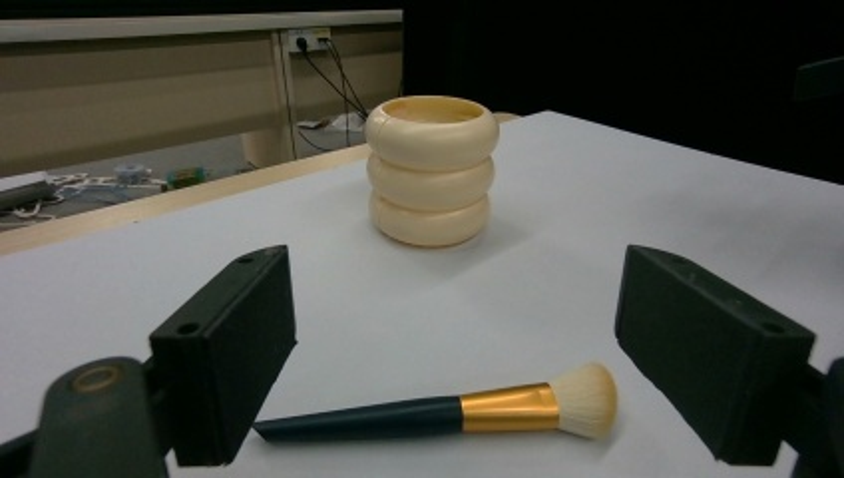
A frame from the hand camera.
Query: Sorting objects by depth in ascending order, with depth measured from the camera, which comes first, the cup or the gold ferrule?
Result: The gold ferrule.
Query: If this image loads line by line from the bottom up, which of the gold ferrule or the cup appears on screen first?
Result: The gold ferrule.
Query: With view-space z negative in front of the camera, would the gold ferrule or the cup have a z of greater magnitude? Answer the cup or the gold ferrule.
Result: The cup.
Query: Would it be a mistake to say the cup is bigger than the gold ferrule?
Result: No.
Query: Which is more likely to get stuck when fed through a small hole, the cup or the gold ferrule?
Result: The cup.
